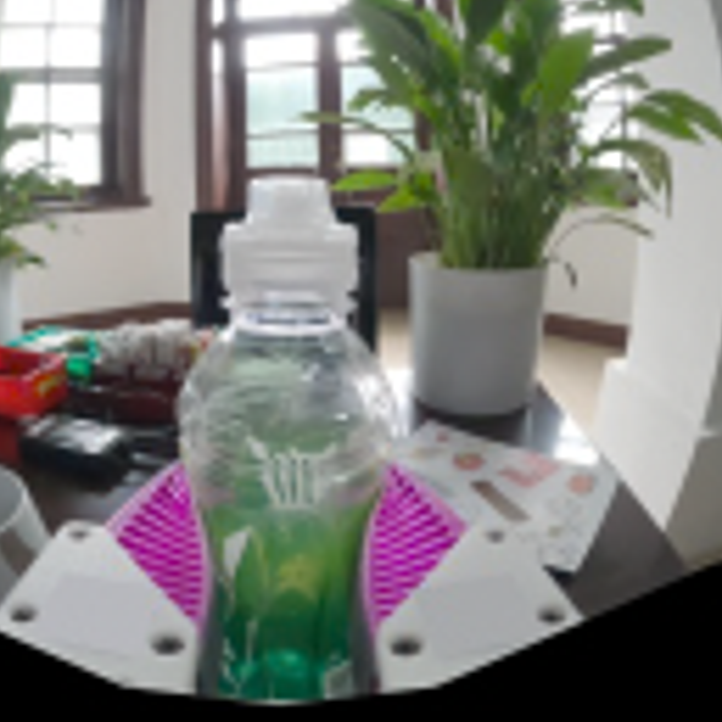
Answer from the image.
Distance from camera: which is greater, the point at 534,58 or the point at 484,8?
point at 534,58
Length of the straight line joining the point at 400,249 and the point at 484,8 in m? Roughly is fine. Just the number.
3.6
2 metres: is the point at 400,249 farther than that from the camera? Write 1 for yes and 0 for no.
1
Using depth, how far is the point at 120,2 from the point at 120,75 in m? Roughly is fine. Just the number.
0.6
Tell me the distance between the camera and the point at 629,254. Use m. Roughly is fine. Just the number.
2.8
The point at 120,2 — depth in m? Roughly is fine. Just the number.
2.6
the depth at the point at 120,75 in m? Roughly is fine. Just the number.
2.8
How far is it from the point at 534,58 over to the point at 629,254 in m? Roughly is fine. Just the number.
2.8
